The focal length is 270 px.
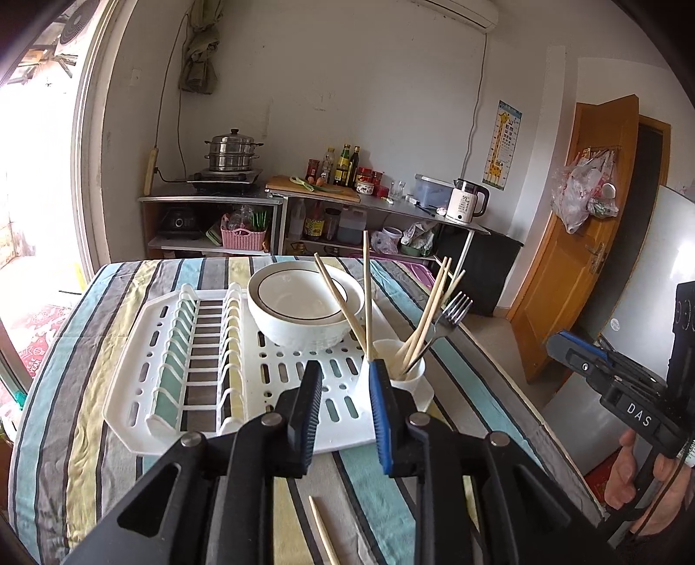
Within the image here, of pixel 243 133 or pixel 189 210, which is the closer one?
pixel 189 210

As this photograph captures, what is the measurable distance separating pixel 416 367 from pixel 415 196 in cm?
148.4

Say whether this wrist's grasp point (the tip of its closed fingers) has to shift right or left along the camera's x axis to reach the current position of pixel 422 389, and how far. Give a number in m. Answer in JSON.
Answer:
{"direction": "right", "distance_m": 0.100}

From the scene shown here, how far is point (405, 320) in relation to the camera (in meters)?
0.475

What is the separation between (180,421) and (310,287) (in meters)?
0.252

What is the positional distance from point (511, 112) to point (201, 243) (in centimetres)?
224.1

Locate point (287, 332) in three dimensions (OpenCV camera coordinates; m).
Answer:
(-0.062, 0.038, 0.294)

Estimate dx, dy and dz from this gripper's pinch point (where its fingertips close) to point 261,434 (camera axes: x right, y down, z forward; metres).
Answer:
(-0.025, 0.007, -0.059)

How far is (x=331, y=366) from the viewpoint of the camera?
1.130 feet

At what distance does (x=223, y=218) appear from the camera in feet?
3.896

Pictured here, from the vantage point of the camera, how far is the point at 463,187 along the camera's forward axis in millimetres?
1212

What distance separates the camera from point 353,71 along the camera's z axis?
1.155 meters

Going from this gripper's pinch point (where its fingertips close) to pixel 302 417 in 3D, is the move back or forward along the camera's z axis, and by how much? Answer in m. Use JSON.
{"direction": "back", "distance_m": 0.046}

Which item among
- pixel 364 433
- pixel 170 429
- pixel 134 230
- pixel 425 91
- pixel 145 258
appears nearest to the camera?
pixel 170 429

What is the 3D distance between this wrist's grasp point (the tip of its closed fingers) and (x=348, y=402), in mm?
187

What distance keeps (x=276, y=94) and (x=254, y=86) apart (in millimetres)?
144

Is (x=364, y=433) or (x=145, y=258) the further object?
(x=145, y=258)

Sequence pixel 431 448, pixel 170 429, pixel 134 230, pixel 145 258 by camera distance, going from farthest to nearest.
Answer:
pixel 145 258 > pixel 134 230 > pixel 170 429 > pixel 431 448

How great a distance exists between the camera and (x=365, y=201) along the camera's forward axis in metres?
1.243

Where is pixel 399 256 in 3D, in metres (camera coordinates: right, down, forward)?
(0.364, -0.275, 1.686)

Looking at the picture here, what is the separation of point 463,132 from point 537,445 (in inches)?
71.99

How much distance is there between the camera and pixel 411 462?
62 millimetres

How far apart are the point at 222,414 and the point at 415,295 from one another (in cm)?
44.3

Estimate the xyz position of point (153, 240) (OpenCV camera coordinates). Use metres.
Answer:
(-1.000, -0.305, 1.127)

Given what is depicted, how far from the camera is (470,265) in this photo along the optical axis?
69.34 inches

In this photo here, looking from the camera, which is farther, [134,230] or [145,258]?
[145,258]

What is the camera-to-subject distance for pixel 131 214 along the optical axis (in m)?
0.908
